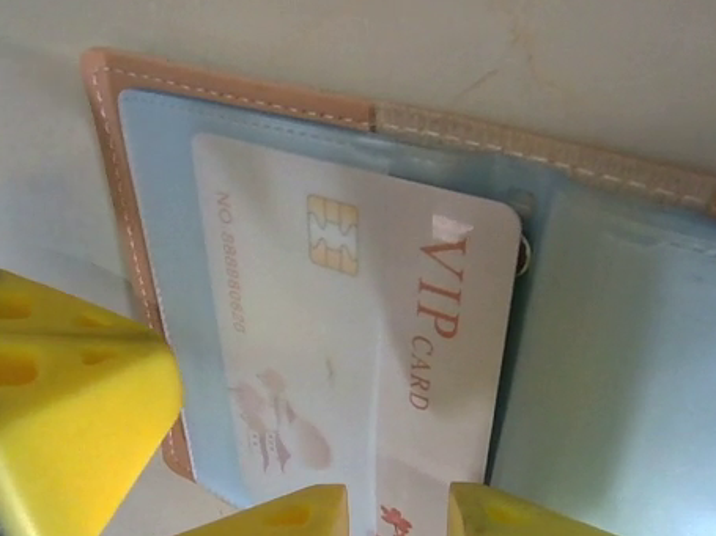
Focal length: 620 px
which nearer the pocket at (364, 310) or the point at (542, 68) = point at (542, 68)
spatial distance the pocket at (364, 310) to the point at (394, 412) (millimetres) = 20
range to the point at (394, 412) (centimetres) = 10.8
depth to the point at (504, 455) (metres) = 0.098
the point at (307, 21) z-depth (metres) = 0.091
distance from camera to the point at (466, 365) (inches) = 3.7
